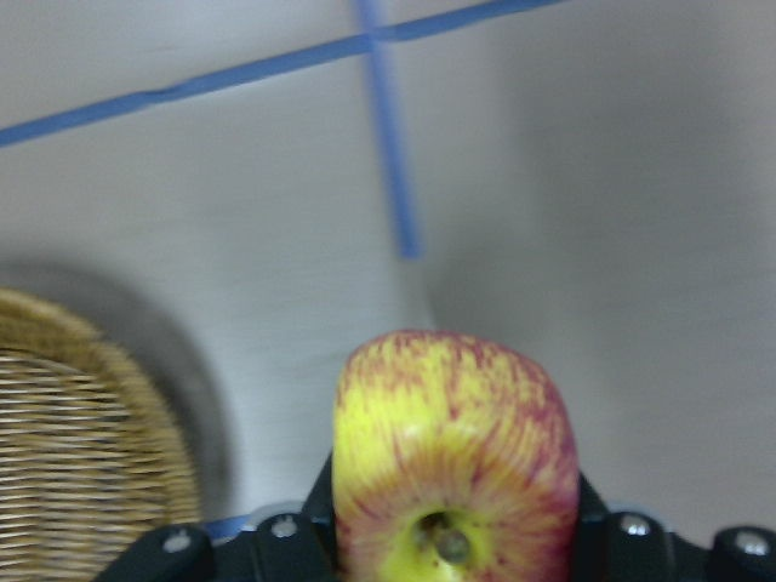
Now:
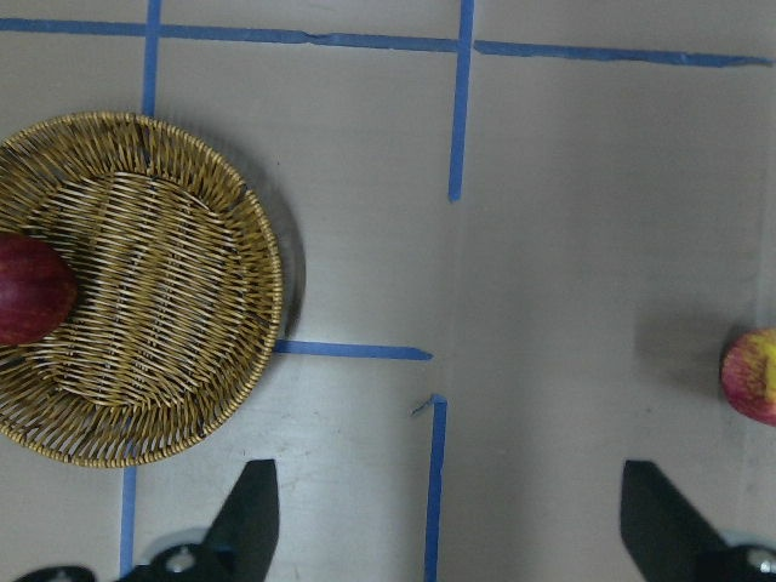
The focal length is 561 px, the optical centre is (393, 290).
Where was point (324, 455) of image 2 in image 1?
out of view
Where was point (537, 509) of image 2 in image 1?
out of view
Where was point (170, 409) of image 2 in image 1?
out of view
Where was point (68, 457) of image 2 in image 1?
out of view
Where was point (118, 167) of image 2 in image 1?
out of view
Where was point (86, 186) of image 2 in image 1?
out of view
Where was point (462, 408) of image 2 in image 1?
hidden
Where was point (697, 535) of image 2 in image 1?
on the gripper
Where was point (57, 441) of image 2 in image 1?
out of view
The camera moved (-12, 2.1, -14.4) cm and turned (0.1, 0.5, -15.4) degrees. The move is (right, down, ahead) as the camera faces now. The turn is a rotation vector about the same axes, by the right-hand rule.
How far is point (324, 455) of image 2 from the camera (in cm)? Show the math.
Match in image 1: out of view, so can't triangulate
Depth by eye ≈ 43.4 cm
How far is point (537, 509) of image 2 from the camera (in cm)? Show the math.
Match in image 1: out of view, so can't triangulate
Depth by eye ≈ 43.3 cm
